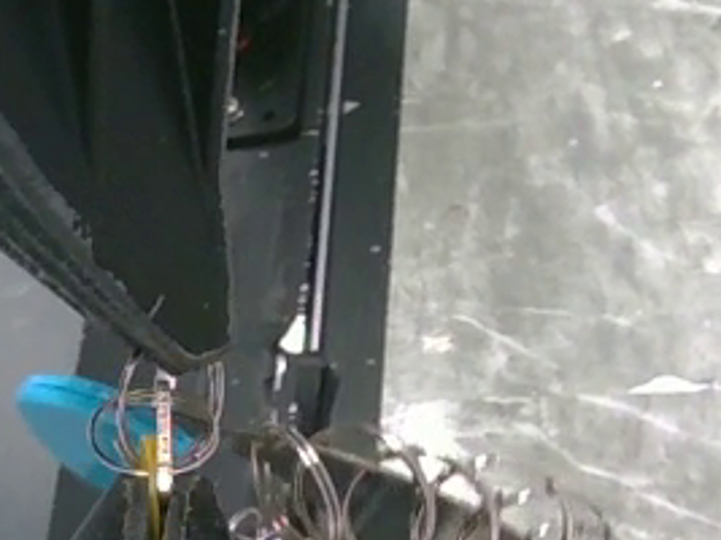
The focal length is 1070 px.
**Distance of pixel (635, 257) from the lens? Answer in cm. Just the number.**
46.9

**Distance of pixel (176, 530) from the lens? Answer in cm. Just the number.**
11.7

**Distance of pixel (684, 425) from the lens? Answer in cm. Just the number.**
42.7

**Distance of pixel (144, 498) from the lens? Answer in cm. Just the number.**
13.0

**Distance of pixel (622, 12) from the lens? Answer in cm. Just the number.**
53.6

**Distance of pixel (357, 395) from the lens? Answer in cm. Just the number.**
47.7

